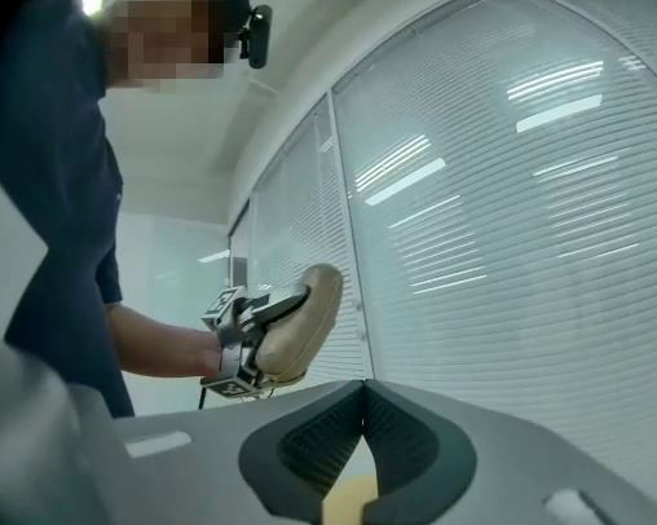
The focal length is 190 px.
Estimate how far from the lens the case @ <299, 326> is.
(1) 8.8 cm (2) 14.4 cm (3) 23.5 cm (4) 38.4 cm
3
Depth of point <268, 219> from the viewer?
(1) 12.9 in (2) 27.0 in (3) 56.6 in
3
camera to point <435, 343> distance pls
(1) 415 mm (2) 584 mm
1
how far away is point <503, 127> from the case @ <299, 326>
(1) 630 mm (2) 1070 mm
1
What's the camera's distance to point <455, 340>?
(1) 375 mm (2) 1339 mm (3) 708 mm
1
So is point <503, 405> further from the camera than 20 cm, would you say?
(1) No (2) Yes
2
